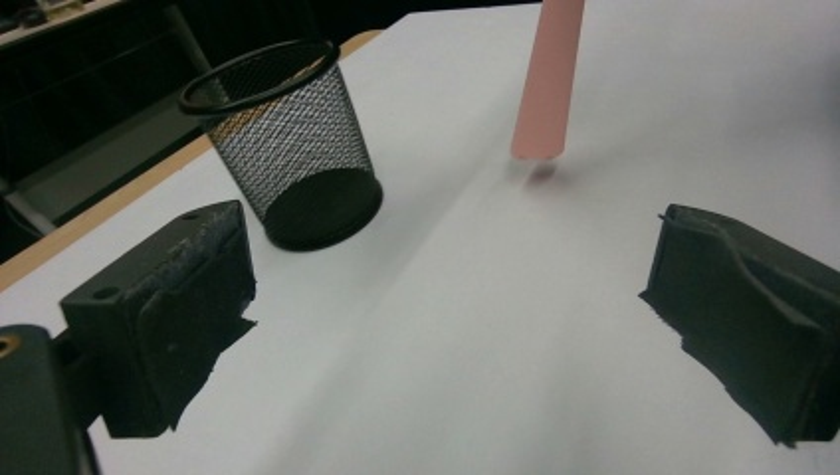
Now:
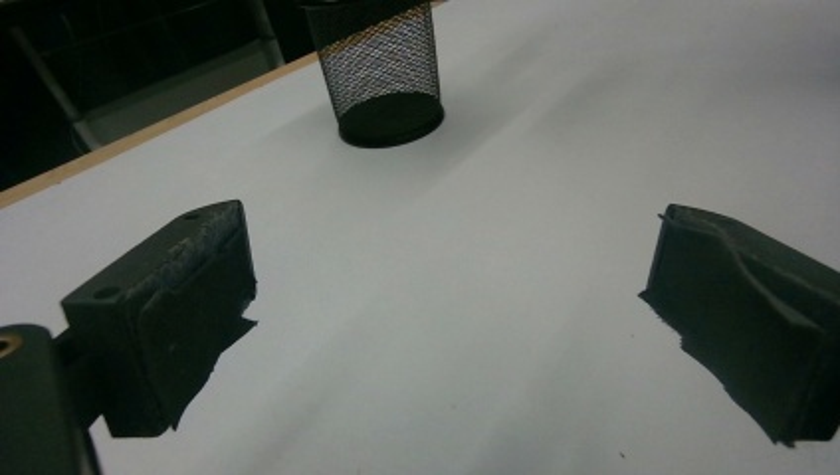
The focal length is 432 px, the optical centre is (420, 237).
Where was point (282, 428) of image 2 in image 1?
out of view
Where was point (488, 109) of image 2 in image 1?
[433, 174]
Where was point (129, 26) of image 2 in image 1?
[55, 83]
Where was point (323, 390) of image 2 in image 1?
out of view
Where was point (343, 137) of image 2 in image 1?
[271, 232]
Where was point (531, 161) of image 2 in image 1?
[488, 247]
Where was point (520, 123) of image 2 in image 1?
[470, 191]
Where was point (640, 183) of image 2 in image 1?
[618, 268]
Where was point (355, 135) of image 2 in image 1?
[283, 231]
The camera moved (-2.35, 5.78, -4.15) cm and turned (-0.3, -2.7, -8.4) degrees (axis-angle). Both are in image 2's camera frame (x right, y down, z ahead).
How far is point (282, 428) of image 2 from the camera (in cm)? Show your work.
Match in image 1: out of view, so can't triangulate
Estimated depth ≈ 15.5 cm
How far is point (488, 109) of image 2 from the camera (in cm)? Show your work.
Match in image 1: (433, 174)
Lens distortion: small
Corrected for the turn = (433, 174) rotated by (0.3, 2.7, 8.4) degrees = (463, 176)
Parallax in y = 176 - 109 = 67 px
Pixels from centre = 176 - 237 = -61 px
Depth = (focal length * move down - pixels from centre * move ahead) / parallax = (432 * 5.78 - (-61) * (-4.15)) / 67 = (2496.96 - 253.15) / 67 = 2243.81 / 67 = 33.5 cm
